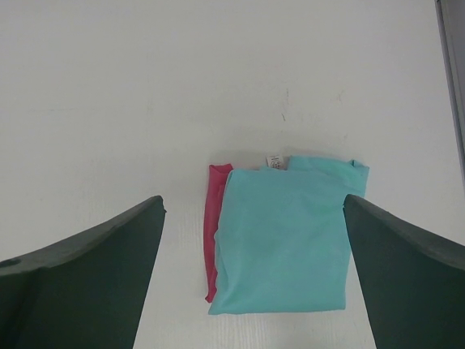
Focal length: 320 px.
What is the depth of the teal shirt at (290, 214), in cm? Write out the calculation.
Real size ≈ 21.3 cm
Edge pixels: (283, 311), (295, 156)
Apparent size = √((295 − 283)² + (311 − 156)²) = 155 px
Depth = focal length × real size ÷ apparent size = 320 × 21.3 ÷ 155 = 44.0 cm
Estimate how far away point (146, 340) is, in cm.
45.6
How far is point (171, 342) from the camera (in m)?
0.457
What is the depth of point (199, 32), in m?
0.526
